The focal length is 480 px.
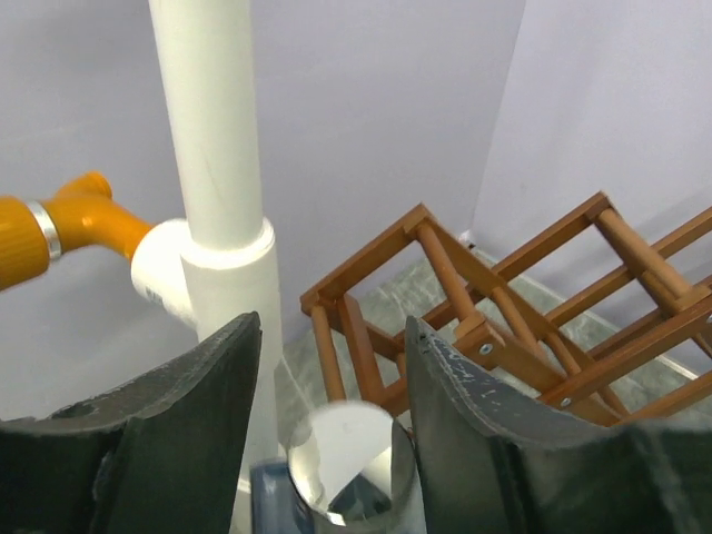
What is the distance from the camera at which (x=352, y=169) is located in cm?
50.7

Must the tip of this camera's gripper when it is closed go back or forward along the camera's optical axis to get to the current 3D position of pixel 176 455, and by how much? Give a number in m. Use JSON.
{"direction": "back", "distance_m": 0.068}

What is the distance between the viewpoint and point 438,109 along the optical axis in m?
0.557

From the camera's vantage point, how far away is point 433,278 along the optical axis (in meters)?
0.661

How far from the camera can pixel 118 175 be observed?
0.335 meters

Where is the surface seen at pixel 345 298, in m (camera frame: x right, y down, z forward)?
(-0.009, 0.025, 0.386)

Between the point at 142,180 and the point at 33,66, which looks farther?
the point at 142,180

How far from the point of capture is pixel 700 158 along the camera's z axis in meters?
0.503

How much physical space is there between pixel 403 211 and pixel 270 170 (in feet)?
0.744

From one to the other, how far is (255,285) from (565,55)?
21.40 inches

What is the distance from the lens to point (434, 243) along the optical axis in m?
0.332

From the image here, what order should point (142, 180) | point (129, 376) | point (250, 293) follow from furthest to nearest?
point (129, 376)
point (142, 180)
point (250, 293)

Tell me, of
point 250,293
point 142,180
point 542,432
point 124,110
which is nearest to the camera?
point 542,432

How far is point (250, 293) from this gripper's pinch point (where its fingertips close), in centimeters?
3.6

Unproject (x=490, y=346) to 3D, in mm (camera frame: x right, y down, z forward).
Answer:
(75, 44, 268)

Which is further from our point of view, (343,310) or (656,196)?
(656,196)

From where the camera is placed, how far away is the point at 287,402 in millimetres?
494

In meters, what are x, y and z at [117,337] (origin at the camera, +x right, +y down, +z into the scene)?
(-0.199, 0.059, 0.397)

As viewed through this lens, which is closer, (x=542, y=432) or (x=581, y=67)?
(x=542, y=432)

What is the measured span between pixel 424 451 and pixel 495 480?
2.31 inches

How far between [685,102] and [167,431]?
0.590 metres

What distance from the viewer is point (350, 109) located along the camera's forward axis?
46.4cm

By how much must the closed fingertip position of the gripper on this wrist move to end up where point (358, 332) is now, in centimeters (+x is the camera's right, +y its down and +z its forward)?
(0.9, 3.1, 21.3)

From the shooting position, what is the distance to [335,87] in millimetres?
436

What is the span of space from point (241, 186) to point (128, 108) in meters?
0.220

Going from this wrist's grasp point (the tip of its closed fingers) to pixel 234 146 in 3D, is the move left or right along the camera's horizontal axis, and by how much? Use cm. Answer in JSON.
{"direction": "left", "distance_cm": 2.9}

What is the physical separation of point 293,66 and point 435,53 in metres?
0.185
